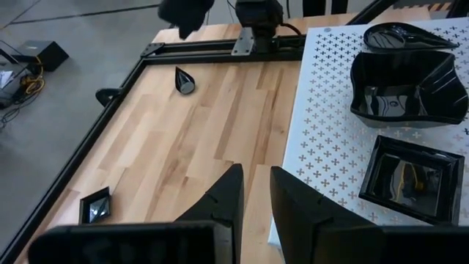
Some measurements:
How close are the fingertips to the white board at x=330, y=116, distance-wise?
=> The white board at x=330, y=116 is 7.4 inches away.
